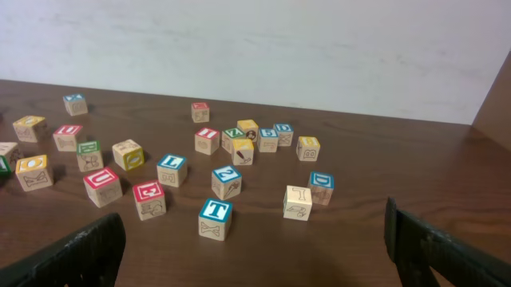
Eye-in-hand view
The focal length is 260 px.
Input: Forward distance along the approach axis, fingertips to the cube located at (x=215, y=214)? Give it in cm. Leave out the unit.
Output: 15
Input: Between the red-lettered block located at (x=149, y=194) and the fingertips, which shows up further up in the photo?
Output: The red-lettered block located at (x=149, y=194)
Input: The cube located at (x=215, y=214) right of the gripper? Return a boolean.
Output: False
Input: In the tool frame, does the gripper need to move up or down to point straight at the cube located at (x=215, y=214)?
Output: down
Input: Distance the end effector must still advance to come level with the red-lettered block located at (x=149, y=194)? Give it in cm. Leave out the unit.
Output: 17
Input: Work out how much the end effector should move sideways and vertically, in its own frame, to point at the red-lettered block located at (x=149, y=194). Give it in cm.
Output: left by 12; down by 10
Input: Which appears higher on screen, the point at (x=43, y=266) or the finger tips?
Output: The finger tips
